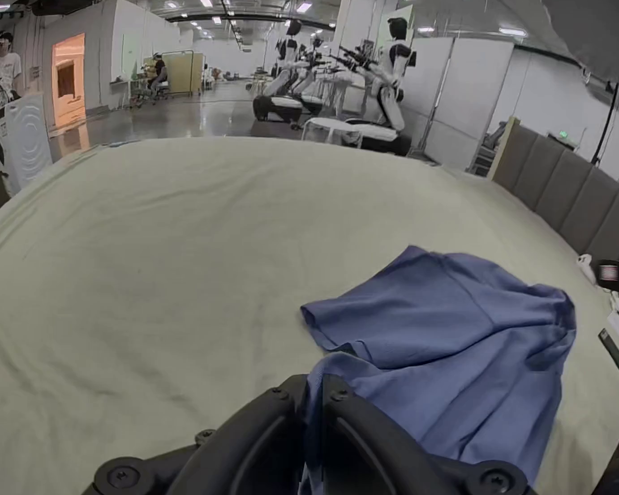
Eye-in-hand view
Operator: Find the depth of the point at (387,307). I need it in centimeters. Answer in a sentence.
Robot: Seen from the camera, the point at (387,307) lies at a depth of 26.4 cm.
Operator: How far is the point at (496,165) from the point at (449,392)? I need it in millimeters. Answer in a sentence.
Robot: The 3D distance between the point at (496,165) and the point at (449,392) comes to 1387 mm.
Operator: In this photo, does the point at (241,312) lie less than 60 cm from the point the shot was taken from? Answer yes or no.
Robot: Yes
